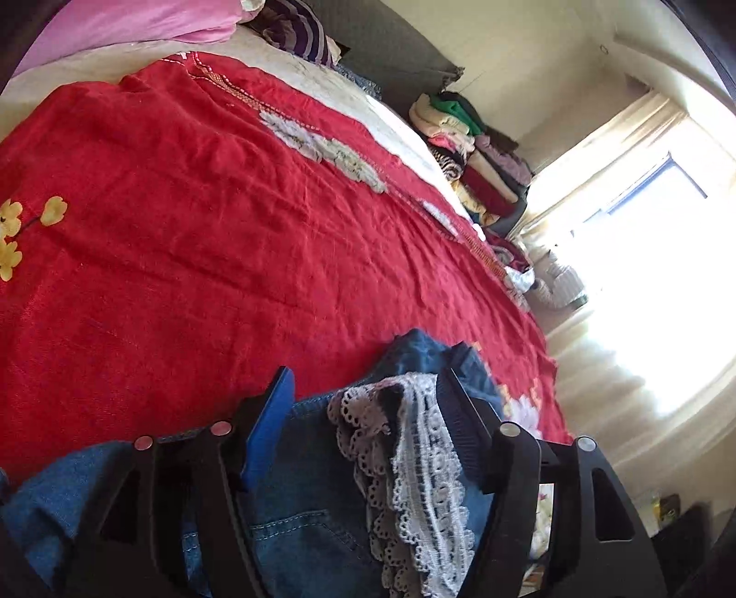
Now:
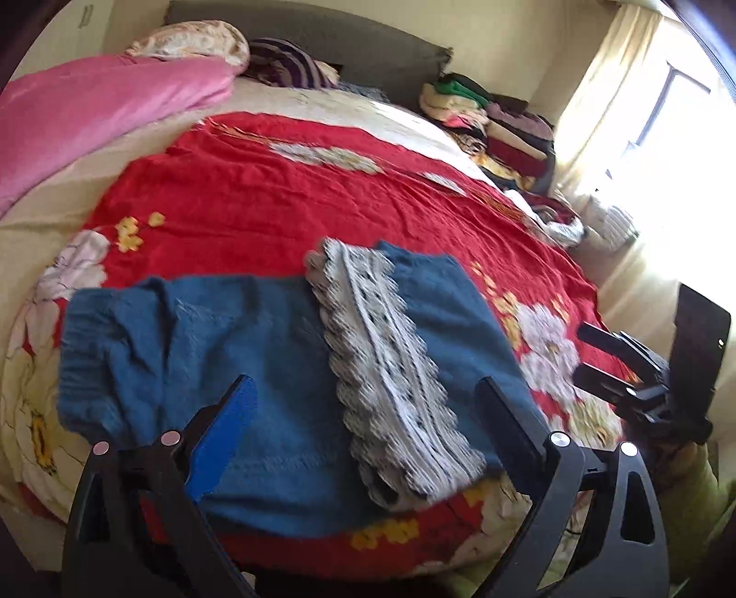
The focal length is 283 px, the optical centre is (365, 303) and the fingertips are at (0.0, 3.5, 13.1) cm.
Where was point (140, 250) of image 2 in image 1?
[14, 285]
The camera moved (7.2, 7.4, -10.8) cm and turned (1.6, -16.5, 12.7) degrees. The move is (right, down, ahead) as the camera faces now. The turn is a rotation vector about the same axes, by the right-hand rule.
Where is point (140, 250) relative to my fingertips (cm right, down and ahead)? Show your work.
Match in image 1: (14, 285)
Lens distortion: too large to triangulate
Depth by eye ≈ 19.4 cm
Right of the camera ≈ -20.5 cm
Down from the camera ≈ -4.8 cm
Offset = (right, down, depth) - fingertips = (-20.5, -4.8, 19.4) - (0.0, 3.5, 13.1) = (-20.5, -8.3, 6.3) cm
Between the fingers? no
